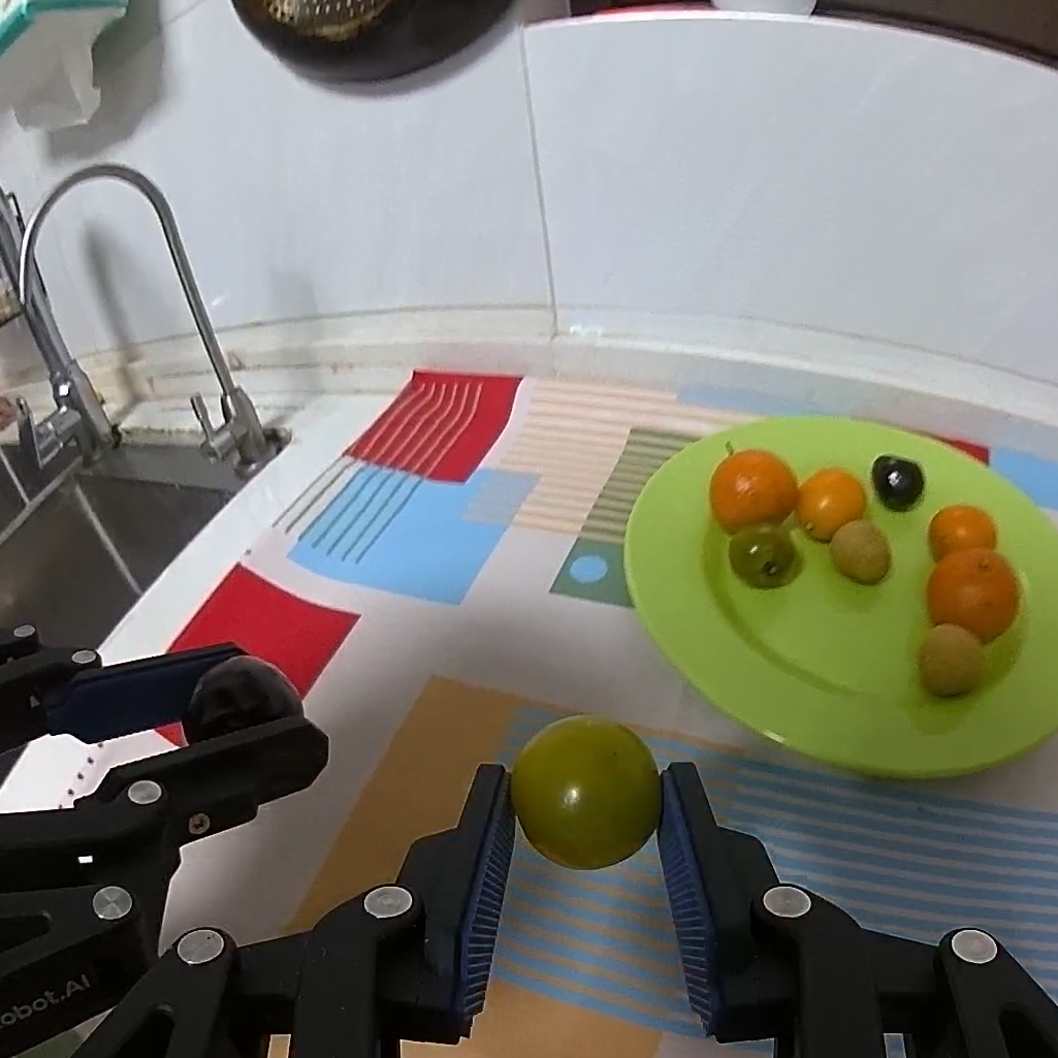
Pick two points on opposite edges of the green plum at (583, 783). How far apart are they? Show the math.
Real size ~ 2.8 cm
Edge pixels: (560, 719), (613, 865)
Apparent size = sqrt((613 - 560)**2 + (865 - 719)**2) = 155 px
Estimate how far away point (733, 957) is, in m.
0.07
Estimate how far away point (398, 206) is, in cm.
34.0
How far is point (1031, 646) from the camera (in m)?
0.22
